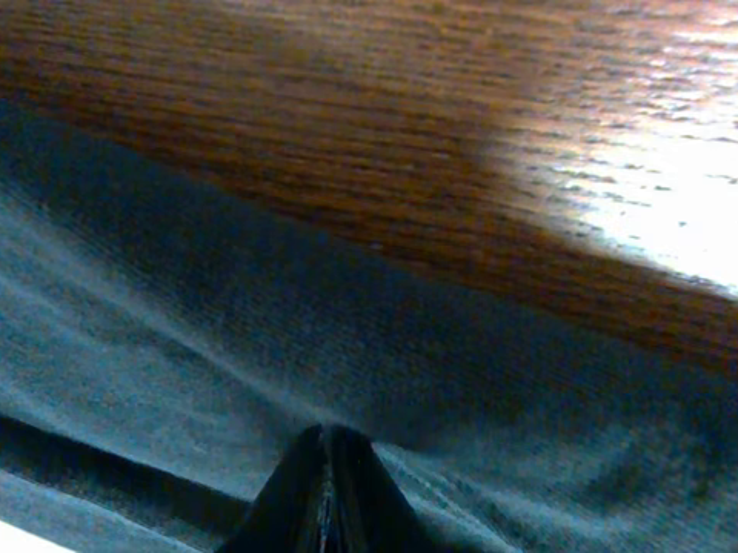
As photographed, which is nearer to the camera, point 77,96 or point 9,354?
point 77,96

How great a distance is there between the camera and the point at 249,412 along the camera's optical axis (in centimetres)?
8.9

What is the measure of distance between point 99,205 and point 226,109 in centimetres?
2.4

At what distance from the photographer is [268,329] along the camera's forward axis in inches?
2.85

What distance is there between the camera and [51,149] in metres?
0.068

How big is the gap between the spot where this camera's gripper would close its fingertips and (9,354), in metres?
0.068

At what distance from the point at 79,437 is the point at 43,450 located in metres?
0.013

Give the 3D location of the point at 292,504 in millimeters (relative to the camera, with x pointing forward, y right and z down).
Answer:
(64, -10, 30)

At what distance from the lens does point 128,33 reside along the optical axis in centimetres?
6.0

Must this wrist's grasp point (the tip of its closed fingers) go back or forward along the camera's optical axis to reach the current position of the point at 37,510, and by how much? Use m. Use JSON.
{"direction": "forward", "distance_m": 0.035}

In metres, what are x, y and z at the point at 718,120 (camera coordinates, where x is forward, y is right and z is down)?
(0.055, 0.036, -0.016)

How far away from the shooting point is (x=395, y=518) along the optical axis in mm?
62

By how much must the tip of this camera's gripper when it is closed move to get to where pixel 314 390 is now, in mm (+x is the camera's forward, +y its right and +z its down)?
(-18, -1, -17)

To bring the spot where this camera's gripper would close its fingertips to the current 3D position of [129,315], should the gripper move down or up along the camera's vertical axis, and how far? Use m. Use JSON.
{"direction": "up", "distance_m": 0.028}

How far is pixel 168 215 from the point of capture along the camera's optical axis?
0.070 metres

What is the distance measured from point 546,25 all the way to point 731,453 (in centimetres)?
6.0

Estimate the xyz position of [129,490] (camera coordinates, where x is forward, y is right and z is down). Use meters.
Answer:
(0.114, -0.057, 0.051)

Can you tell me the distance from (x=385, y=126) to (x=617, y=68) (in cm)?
2.5

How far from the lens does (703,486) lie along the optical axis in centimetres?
7.2

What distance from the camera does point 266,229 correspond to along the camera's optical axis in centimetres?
7.0

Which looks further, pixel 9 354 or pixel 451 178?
pixel 9 354

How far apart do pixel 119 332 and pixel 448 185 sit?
0.062 m

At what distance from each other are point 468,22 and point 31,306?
0.085m

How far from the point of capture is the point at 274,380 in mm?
77
